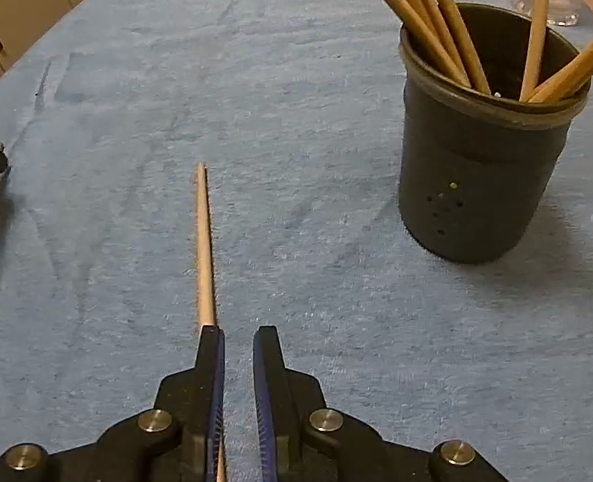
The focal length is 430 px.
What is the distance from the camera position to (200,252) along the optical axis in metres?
0.22

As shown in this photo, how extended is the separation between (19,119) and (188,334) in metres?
0.30

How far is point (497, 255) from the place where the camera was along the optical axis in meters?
0.20

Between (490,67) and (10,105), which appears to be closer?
(490,67)

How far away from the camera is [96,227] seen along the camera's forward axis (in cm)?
24.0

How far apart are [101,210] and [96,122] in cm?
10.2

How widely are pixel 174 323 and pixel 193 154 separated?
119 mm

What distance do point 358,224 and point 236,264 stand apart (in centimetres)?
6.7

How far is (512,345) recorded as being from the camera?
173 millimetres

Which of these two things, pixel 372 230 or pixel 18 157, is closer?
pixel 372 230

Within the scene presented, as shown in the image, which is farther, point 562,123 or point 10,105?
point 10,105

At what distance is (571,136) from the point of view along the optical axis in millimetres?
241

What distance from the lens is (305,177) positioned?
0.801 feet

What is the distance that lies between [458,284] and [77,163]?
26.4cm

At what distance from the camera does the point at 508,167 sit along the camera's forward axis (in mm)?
145

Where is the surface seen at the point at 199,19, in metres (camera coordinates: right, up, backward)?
(-0.094, 0.229, -0.389)

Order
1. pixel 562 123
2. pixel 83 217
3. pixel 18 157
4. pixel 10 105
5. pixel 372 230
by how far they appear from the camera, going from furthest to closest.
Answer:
pixel 10 105 > pixel 18 157 > pixel 83 217 > pixel 372 230 > pixel 562 123

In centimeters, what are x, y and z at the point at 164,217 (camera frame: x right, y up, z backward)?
(-7.6, 1.3, -23.8)

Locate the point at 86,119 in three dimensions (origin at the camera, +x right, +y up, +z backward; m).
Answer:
(-0.171, 0.101, -0.310)

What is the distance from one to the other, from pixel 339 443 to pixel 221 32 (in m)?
0.38

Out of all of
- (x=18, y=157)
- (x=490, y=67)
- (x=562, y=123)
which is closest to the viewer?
(x=562, y=123)

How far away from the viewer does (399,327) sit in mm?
187

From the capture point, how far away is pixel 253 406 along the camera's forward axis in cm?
17.2
